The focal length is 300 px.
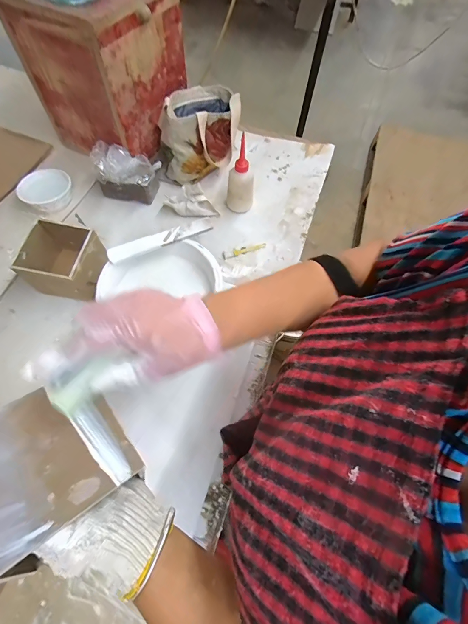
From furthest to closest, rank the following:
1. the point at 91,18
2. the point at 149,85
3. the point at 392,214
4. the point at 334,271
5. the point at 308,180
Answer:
the point at 392,214 → the point at 308,180 → the point at 149,85 → the point at 91,18 → the point at 334,271

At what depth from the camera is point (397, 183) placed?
61.34 inches

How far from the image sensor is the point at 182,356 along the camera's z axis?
250mm

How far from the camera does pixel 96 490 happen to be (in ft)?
0.754

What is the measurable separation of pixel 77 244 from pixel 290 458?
24.41 inches

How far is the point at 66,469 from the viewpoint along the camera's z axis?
23.2cm

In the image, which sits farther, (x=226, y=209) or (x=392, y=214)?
(x=392, y=214)

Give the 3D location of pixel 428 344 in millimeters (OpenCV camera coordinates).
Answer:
(108, 18, 168)

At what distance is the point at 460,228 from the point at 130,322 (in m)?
0.247

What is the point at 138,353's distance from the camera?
0.238m

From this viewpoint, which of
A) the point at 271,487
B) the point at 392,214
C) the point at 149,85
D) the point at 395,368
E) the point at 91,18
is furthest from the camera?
the point at 392,214

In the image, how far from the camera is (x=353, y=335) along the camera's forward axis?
0.212 meters

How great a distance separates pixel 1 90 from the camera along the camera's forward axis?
93.6cm

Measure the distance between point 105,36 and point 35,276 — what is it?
44.1cm

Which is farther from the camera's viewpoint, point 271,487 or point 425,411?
point 271,487

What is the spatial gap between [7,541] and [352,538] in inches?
8.70

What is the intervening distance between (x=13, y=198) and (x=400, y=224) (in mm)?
1504

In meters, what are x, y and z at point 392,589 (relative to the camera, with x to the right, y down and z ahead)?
(0.066, 0.116, 0.127)

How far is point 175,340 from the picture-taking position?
9.66 inches

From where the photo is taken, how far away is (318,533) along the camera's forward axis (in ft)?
0.528

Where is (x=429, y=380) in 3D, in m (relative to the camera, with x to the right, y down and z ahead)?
(0.098, 0.034, 0.152)

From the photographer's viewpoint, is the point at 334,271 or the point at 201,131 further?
the point at 201,131

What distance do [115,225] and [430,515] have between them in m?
0.746
